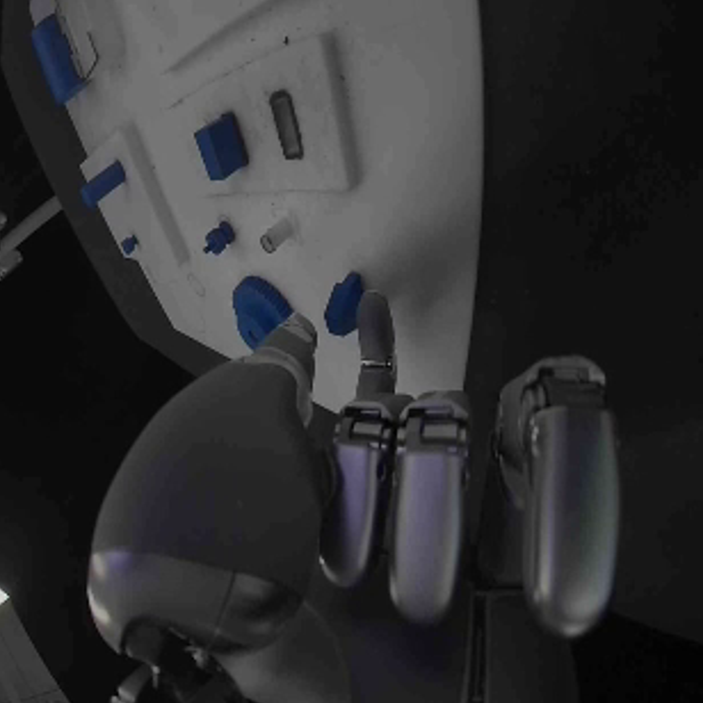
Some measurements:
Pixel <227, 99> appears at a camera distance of 12 centimeters.
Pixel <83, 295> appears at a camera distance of 94 centimeters.
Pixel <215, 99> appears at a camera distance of 12 centimeters.
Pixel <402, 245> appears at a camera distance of 14 centimeters.
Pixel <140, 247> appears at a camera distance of 26 centimeters.
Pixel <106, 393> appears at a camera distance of 95 centimeters.
